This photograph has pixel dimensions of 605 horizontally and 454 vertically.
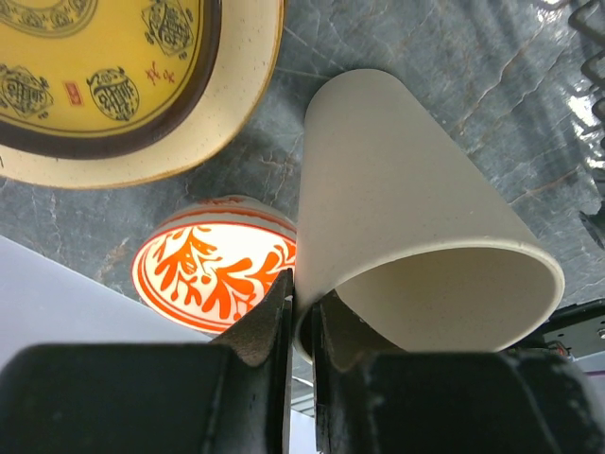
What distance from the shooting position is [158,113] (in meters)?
0.17

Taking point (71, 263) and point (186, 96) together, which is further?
point (71, 263)

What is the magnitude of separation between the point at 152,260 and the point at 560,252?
31.2 cm

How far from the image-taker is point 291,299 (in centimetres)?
11.3

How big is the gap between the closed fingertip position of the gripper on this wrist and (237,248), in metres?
0.13

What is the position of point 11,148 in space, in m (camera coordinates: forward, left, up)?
(0.172, 0.139, 0.038)

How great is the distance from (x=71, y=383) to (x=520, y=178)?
0.27 metres

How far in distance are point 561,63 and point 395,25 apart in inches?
3.62

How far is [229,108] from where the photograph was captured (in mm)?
164

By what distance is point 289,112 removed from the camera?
0.21 metres

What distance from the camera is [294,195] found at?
0.25m

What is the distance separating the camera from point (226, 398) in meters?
0.03

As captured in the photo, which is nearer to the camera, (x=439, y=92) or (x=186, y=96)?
(x=186, y=96)

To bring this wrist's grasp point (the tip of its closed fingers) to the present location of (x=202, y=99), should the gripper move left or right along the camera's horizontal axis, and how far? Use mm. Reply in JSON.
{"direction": "left", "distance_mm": 44}

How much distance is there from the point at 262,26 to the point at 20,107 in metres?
0.12

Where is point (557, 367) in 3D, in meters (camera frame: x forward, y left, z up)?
(0.034, -0.023, -0.013)

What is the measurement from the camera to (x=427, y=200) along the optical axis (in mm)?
101

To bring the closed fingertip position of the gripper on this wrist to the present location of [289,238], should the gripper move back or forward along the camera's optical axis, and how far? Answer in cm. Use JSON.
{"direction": "forward", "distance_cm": 5.0}

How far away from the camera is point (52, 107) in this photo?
0.17m

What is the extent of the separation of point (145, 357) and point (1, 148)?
20.0cm

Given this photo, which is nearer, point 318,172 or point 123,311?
point 318,172

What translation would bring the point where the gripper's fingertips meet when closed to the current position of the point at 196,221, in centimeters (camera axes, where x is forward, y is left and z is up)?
(3.7, 5.4, 2.2)

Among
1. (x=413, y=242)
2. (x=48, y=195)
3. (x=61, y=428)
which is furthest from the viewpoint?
(x=48, y=195)

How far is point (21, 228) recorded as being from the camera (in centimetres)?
26.8

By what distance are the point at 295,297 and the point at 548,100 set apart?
0.624ft

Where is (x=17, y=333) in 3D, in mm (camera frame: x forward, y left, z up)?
(321, 254, -92)

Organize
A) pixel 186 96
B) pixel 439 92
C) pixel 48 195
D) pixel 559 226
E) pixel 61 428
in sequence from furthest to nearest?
pixel 559 226 → pixel 48 195 → pixel 439 92 → pixel 186 96 → pixel 61 428
